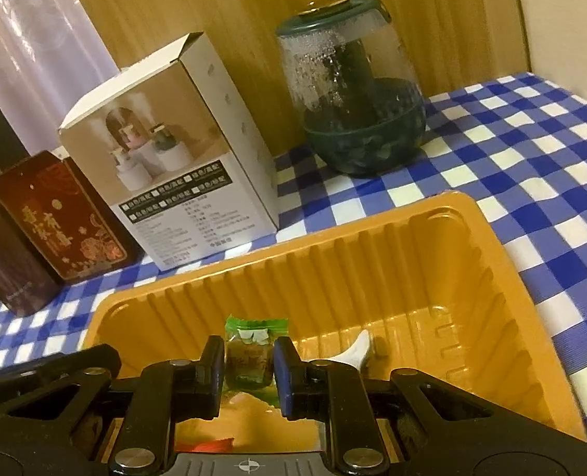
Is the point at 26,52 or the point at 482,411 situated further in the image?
the point at 26,52

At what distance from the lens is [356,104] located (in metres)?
0.325

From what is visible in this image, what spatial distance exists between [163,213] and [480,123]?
1.140 ft

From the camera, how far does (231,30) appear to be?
381 millimetres

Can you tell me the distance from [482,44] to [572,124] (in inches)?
6.64

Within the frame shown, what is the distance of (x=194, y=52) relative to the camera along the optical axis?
29.6 centimetres

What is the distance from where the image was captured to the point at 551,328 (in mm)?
197

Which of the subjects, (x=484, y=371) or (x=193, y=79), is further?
(x=193, y=79)

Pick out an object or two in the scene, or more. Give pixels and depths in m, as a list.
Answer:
- checked bench (562, 163): 0.294 m
- orange tray (483, 267): 0.181 m
- green-wrapped snack (252, 351): 0.128 m

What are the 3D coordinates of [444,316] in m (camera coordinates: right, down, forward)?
(0.098, 0.049, 0.235)

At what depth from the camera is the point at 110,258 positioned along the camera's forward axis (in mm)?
410

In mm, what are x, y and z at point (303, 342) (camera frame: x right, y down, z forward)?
(8, 72, 262)

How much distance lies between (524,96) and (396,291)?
0.340 metres

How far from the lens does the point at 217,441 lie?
20.3 centimetres

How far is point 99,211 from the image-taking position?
377 millimetres

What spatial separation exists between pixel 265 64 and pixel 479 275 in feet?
1.097

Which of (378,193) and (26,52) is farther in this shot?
(26,52)

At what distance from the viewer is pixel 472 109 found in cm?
41.0
